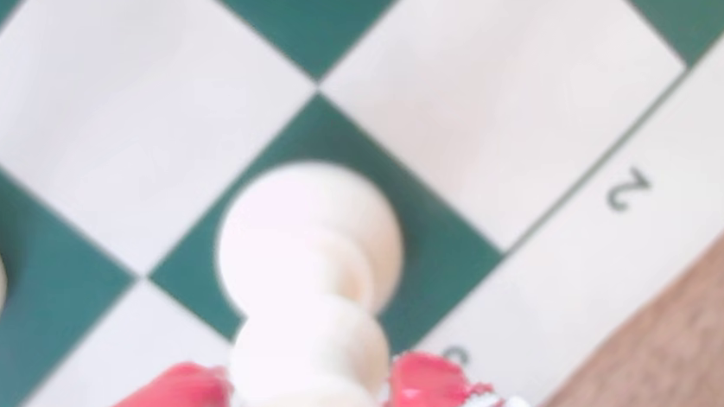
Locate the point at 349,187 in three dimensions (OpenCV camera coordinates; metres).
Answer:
(-0.002, -0.002, 0.144)

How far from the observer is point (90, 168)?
14.4 centimetres

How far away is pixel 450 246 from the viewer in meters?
0.153

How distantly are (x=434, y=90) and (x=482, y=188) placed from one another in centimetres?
1.6

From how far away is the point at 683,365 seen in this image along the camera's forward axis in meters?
0.166

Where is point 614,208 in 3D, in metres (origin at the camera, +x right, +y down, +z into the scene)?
(0.037, 0.001, 0.152)

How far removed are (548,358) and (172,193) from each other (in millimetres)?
62

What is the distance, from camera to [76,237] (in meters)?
0.148

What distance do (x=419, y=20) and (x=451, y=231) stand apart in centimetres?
3.1

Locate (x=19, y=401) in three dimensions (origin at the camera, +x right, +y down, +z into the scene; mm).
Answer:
(-53, 31, 158)

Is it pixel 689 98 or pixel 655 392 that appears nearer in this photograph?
pixel 689 98

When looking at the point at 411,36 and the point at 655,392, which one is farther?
the point at 655,392

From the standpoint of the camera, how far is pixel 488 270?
0.154 metres

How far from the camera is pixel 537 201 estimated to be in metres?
0.151

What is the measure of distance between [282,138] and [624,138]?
48mm

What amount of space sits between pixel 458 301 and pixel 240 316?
0.032 m

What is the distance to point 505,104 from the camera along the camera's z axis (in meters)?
0.145

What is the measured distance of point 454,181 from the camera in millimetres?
149

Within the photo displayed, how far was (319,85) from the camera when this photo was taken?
5.60 inches

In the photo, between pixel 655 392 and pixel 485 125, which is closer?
pixel 485 125

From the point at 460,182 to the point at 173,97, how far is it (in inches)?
1.62
